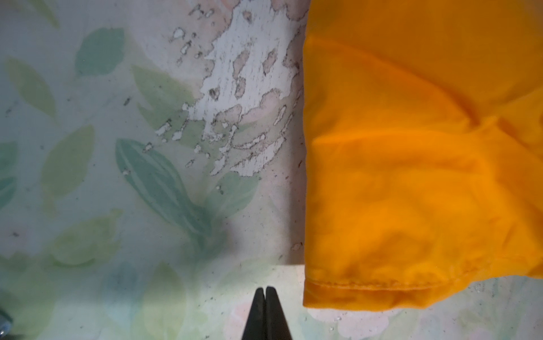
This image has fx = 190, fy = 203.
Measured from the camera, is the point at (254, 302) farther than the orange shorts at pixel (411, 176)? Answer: No.
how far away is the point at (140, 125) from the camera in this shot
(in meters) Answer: Roughly 0.095m.
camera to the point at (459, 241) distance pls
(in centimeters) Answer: Roughly 11.7cm.
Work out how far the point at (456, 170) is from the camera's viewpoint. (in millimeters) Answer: Roughly 105mm.
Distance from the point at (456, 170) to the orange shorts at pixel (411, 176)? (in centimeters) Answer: Roughly 2.8cm.
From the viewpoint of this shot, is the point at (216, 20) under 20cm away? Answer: Yes.
